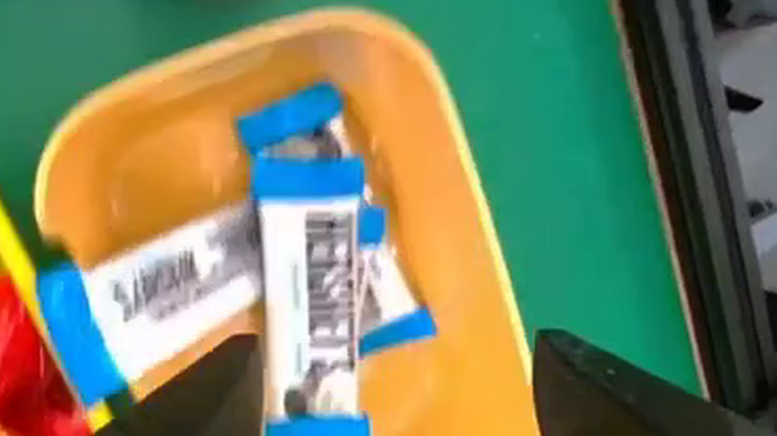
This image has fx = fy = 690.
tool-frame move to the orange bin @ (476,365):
Right 37 mm, then down 54 mm, then forward 99 mm.
